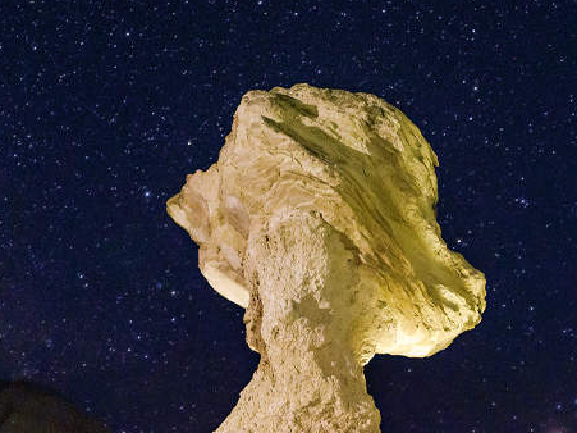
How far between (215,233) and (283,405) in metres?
2.36

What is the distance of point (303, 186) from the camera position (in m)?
6.79

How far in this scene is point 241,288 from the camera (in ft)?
26.2

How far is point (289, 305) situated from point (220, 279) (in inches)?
71.0

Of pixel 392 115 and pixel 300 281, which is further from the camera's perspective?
pixel 392 115

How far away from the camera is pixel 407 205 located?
300 inches

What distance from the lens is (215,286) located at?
8295mm

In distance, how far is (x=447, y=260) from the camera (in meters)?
7.57

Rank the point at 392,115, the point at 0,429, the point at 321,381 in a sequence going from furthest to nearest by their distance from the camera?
the point at 0,429 > the point at 392,115 > the point at 321,381

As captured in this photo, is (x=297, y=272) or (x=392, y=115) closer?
(x=297, y=272)

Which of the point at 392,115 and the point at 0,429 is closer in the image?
the point at 392,115

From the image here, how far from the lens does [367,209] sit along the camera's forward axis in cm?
689

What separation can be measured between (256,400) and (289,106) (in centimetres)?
266

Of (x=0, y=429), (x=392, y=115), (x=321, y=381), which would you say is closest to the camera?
(x=321, y=381)

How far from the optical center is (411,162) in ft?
25.4

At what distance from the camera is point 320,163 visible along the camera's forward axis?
22.3 feet

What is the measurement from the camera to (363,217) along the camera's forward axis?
22.3ft

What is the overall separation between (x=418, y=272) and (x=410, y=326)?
52cm

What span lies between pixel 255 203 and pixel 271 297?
1.02m

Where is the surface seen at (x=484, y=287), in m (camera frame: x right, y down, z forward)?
(1.92, 0.69, 7.62)

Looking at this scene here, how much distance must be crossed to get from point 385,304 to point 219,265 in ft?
6.43

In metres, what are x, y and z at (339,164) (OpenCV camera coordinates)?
(0.47, -0.44, 7.01)

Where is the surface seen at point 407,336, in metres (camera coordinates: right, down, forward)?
(1.10, 1.09, 7.20)
